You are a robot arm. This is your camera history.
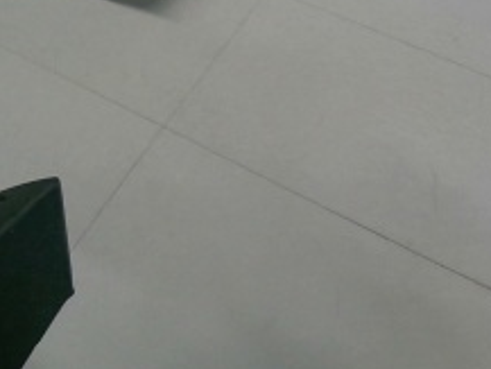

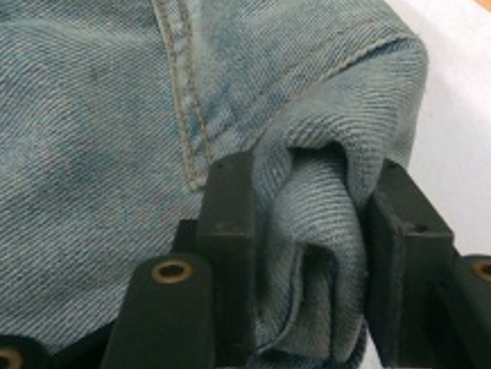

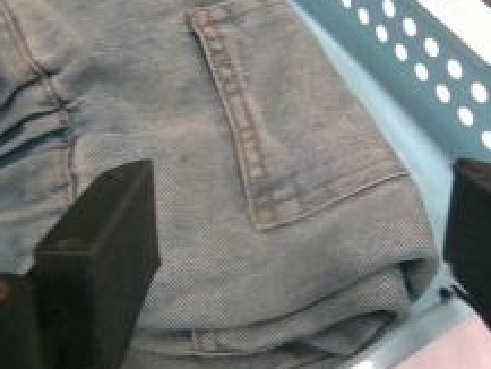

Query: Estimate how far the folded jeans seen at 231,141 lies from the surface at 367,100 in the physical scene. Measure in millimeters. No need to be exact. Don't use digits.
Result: Eighty-eight millimetres
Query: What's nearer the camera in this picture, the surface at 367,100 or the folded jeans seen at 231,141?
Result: The folded jeans seen at 231,141
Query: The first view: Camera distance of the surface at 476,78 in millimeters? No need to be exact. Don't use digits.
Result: Two hundred sixteen millimetres
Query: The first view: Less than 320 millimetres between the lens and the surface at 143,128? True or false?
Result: True
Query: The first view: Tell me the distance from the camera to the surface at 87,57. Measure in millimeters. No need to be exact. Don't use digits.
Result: Two hundred twenty-four millimetres
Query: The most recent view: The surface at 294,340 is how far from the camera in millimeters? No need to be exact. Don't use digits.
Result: One hundred sixty-four millimetres
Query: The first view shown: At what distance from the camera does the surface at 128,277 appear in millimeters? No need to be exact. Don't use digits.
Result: One hundred eighty millimetres
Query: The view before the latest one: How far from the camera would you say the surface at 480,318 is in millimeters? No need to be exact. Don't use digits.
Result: Sixty-one millimetres
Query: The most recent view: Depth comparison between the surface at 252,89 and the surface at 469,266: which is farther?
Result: The surface at 252,89
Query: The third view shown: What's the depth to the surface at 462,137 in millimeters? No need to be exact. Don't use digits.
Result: Two hundred fourteen millimetres
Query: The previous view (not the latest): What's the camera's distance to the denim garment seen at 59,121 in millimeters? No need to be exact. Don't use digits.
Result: One hundred ten millimetres
